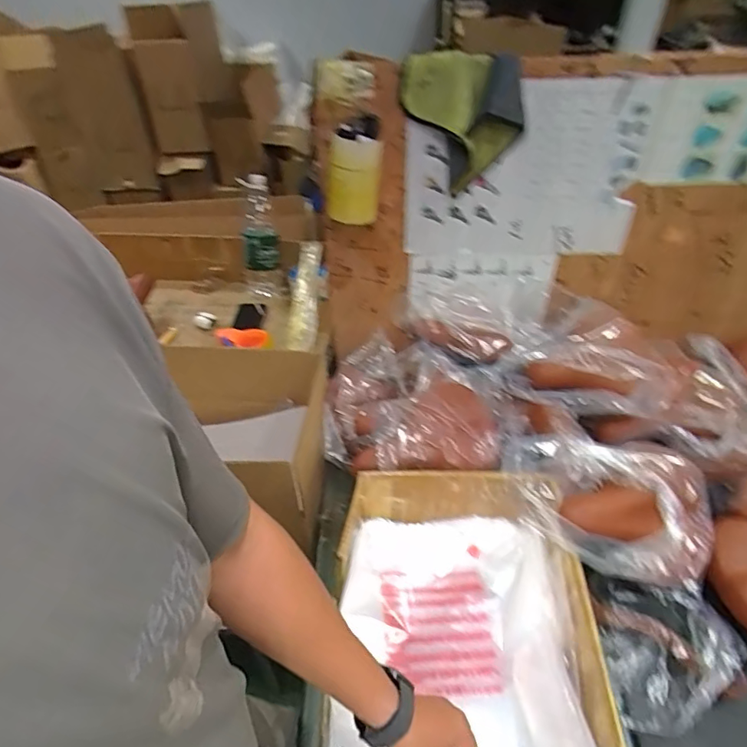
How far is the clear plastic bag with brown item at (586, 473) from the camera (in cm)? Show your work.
Edge pixels: (502, 467), (706, 487)
Real span: about 28.0 cm
Span in pixels = sqrt((706 - 502)^2 + (487 - 467)^2) = 205 px
Focal length: about 490 px
Distance from the camera = focal length * real span / span in pixels = 490 * 28.0 / 205 = 66.9 cm
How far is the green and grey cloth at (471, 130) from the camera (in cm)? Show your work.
Edge pixels: (454, 50), (454, 196)
Real span: about 24.1 cm
Span in pixels = 196 - 50 = 146 px
Distance from the camera = focal length * real span / span in pixels = 490 * 24.1 / 146 = 80.9 cm
